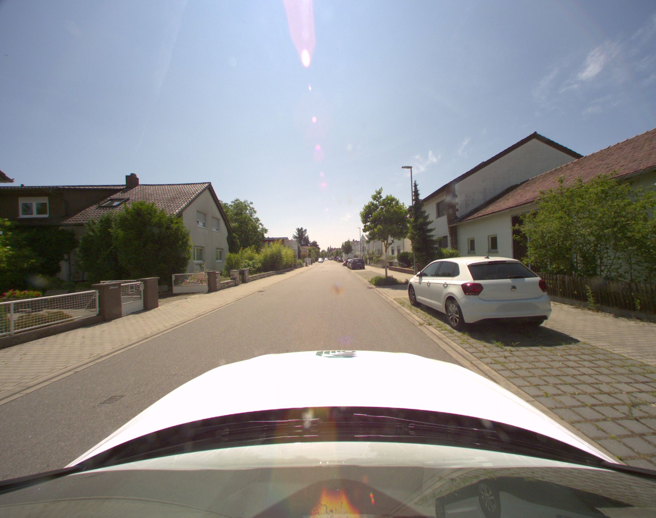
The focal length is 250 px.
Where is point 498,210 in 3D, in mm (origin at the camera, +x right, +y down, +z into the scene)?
(8554, -2396, 12617)

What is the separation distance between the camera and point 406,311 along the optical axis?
22.0ft

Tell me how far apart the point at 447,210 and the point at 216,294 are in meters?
16.3

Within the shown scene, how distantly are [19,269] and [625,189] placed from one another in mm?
25176

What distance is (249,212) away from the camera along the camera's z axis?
117 ft

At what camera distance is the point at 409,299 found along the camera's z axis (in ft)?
26.8

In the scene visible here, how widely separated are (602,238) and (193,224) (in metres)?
21.7

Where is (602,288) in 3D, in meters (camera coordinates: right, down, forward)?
(6.34, 0.73, 5.76)

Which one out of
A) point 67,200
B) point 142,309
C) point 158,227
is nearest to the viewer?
point 142,309

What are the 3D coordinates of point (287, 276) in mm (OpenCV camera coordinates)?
(-4157, 1736, 22404)

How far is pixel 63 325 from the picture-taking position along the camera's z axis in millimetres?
5770

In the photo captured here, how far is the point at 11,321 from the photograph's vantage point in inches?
229

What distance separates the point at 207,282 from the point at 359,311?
903 centimetres

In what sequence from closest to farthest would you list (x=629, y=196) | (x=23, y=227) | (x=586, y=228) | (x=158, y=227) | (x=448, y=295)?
1. (x=448, y=295)
2. (x=586, y=228)
3. (x=629, y=196)
4. (x=158, y=227)
5. (x=23, y=227)

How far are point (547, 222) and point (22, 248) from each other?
81.4ft

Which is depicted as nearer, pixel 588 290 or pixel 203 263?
pixel 588 290

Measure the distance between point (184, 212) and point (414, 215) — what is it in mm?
16478

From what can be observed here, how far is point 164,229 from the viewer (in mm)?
13801

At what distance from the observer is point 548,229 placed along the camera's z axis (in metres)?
7.31

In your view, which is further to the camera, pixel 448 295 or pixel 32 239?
pixel 32 239

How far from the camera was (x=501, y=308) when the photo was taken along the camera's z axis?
445 centimetres

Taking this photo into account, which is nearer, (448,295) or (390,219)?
(448,295)

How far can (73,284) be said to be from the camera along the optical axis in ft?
46.0
